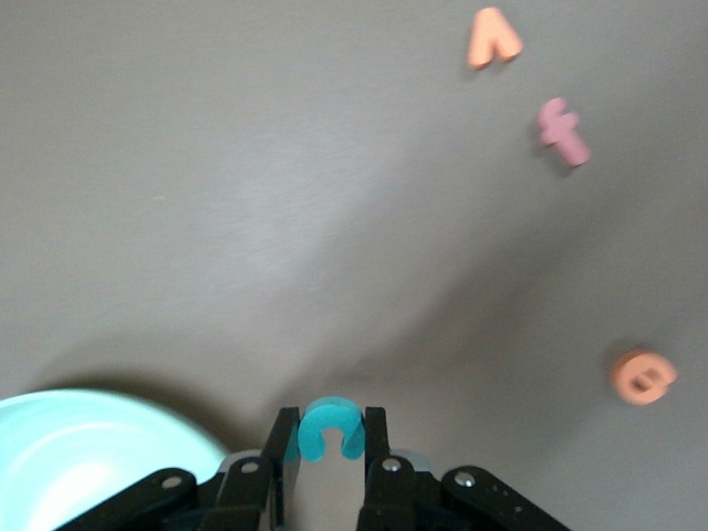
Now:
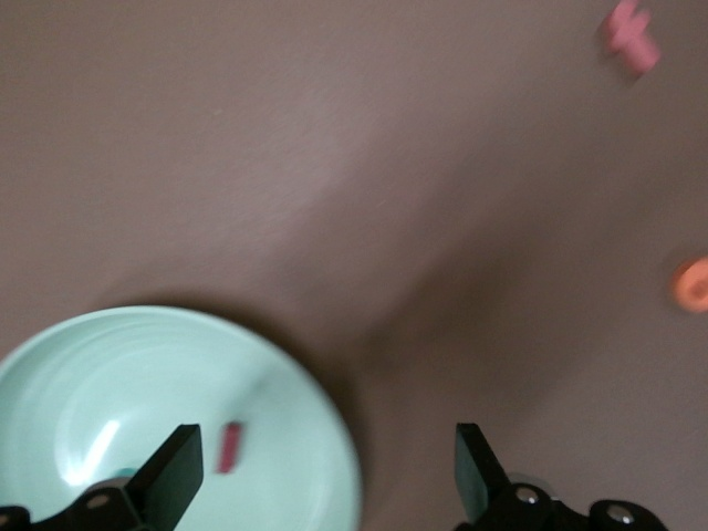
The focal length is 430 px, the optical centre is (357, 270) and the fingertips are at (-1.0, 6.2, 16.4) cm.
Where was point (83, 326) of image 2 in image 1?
[5, 412]
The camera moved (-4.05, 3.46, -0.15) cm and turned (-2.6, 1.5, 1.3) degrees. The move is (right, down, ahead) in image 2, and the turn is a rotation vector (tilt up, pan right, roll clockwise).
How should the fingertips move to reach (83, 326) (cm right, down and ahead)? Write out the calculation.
Same point in image 1: (5, 412)
Lens distortion: small
With the camera's turn undone = (5, 412) rotated by (2.6, -1.5, -1.3) degrees = (-6, 402)
Parallax in x = -6 - 83 = -89 px
Pixels from centre = -6 - 357 = -363 px
Depth = (focal length * move right - pixels from centre * move ahead) / parallax = (430 * (-4.05) - (-363) * (-0.15)) / (-89) = (-1741.5 - 54.45) / (-89) = -1795.95 / (-89) = 20.2 cm
Right of the camera: about -13.1 cm
Down from the camera: about 2.7 cm
Offset = (right, down, depth) - fingertips = (-13.1, 2.7, 20.2) - (-1.0, 6.2, 16.4) = (-12.1, -3.5, 3.8) cm
If I closed now, would that point be between the fingertips? no
